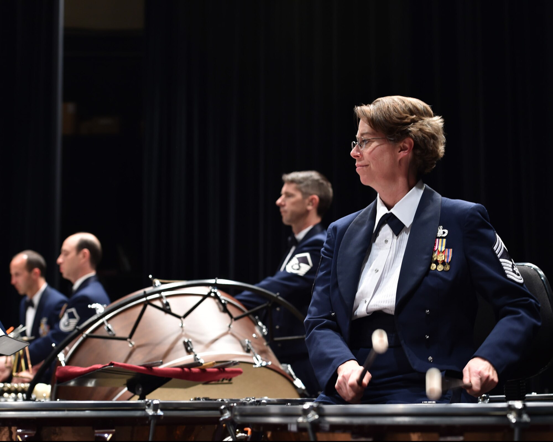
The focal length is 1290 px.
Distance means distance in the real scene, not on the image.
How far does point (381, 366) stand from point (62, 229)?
26.7 ft

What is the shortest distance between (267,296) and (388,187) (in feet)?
5.52

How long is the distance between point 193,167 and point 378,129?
20.8 ft

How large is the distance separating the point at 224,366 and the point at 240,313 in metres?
1.26

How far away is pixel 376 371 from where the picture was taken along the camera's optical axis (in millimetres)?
3016

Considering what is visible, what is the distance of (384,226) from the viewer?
3.34 m

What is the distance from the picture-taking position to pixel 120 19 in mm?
10781

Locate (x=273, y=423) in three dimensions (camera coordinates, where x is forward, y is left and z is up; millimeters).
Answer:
(2227, 5, -349)

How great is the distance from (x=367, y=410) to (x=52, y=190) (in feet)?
27.2

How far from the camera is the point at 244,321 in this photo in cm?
505

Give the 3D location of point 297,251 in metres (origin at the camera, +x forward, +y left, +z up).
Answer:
(6.61, -0.11, -0.15)

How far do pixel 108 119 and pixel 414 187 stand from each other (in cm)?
778

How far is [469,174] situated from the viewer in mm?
7875

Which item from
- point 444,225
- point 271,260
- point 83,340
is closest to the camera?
point 444,225

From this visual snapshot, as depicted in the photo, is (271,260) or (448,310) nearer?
(448,310)

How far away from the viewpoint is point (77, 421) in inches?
102

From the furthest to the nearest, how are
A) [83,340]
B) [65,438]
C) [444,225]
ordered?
[83,340] → [444,225] → [65,438]

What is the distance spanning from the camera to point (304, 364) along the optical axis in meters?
6.00

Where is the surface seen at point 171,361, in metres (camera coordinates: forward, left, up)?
(4.44, 0.36, -0.48)

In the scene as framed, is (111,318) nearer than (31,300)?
Yes

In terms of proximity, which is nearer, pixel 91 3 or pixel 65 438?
pixel 65 438

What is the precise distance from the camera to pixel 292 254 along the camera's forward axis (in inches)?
263

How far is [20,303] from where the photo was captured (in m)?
10.1
